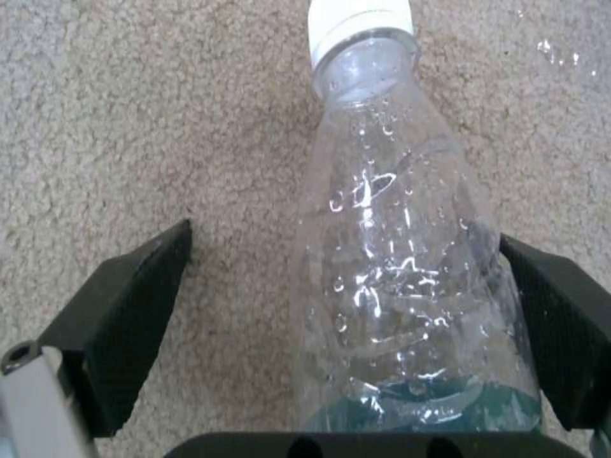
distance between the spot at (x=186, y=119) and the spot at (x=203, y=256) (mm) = 43
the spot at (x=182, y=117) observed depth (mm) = 126
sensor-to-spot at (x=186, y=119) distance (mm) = 126
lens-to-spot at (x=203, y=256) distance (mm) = 126
